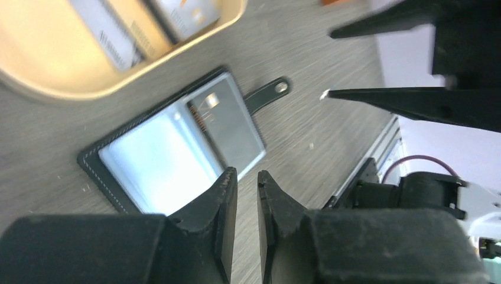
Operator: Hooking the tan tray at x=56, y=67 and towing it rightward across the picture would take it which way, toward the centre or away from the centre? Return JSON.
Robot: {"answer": "toward the centre"}
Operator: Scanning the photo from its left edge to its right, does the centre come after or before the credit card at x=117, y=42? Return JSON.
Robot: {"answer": "after"}
